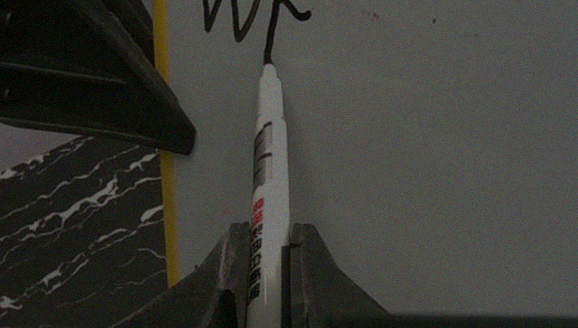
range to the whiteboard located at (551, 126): 163 millimetres
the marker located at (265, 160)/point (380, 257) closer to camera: the marker located at (265, 160)
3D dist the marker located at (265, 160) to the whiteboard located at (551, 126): 85 millimetres
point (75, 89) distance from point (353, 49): 111 millimetres
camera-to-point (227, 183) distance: 227 millimetres
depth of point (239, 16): 196 millimetres
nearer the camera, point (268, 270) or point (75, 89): point (268, 270)
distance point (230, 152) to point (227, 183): 14 millimetres
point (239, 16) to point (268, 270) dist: 108 millimetres
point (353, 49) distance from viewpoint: 182 millimetres
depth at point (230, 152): 220 millimetres
